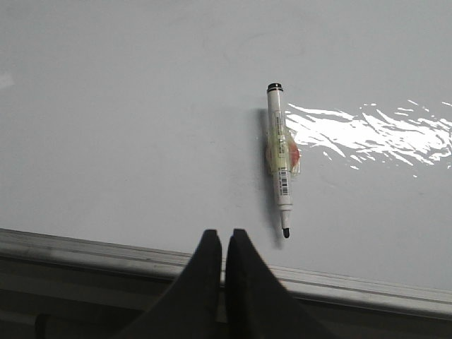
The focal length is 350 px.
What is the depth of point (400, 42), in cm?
37.2
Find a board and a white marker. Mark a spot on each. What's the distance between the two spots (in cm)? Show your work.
Board: pixel (127, 127), depth ≈ 32.8 cm
White marker: pixel (280, 159), depth ≈ 29.6 cm
Offset in the image plane ≈ 14.2 cm
Depth offset = 32.8 − 29.6 = 3.2 cm
Straight-line distance = √(offset in the image plane² + depth offset²) = √(14.2² + 3.2²) = 14.6 cm
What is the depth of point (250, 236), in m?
0.295
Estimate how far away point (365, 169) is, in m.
0.319
